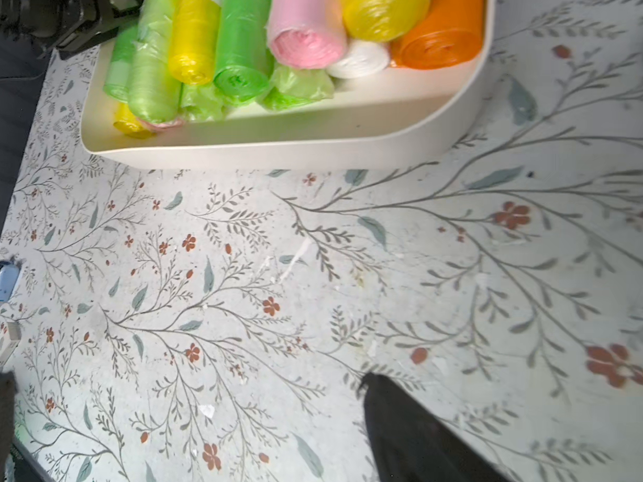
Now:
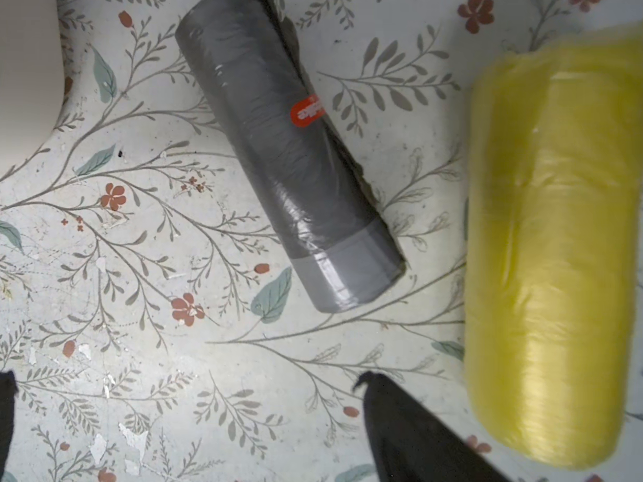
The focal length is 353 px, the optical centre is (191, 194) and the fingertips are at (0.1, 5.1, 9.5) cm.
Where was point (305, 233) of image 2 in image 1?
out of view
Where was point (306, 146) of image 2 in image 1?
out of view
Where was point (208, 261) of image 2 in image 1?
out of view
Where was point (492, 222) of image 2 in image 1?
out of view
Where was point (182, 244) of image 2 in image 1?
[617, 284]
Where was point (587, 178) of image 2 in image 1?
out of view
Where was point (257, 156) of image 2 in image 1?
out of view
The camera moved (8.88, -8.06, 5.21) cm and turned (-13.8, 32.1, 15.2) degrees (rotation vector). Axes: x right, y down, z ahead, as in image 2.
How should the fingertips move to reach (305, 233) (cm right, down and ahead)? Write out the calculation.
Match in image 1: out of view, so can't triangulate
Depth ≈ 16.1 cm
Right of the camera = (x − centre x) × depth ÷ focal length = (305 − 191) × 16.1 ÷ 353 = 5.2 cm
Down from the camera = (y − centre y) × depth ÷ focal length = (233 − 194) × 16.1 ÷ 353 = 1.8 cm
From the fingertips = (right, down, depth) − fingertips = (5.2, 1.8, 16.1) − (0.1, 5.1, 9.5) = (5.1, -3.3, 6.6) cm
Would closing now pinch that exact spot? no
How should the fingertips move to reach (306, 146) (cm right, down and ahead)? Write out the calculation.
Match in image 1: out of view, so can't triangulate
Depth ≈ 15.7 cm
Right of the camera = (x − centre x) × depth ÷ focal length = (306 − 191) × 15.7 ÷ 353 = 5.1 cm
Down from the camera = (y − centre y) × depth ÷ focal length = (146 − 194) × 15.7 ÷ 353 = -2.1 cm
From the fingertips = (right, down, depth) − fingertips = (5.1, -2.1, 15.7) − (0.1, 5.1, 9.5) = (5.0, -7.2, 6.2) cm
Would closing now pinch that exact spot? no
